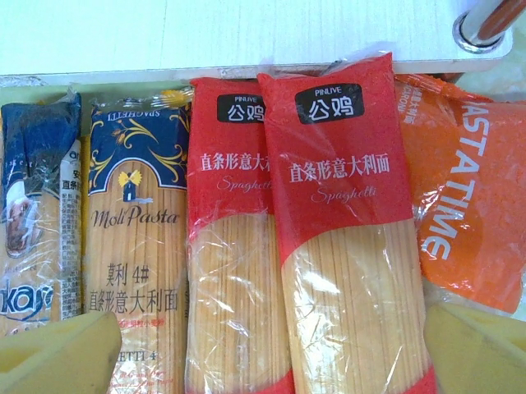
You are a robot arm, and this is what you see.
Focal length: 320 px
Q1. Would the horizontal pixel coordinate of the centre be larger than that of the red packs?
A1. no

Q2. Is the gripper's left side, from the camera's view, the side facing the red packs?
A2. no

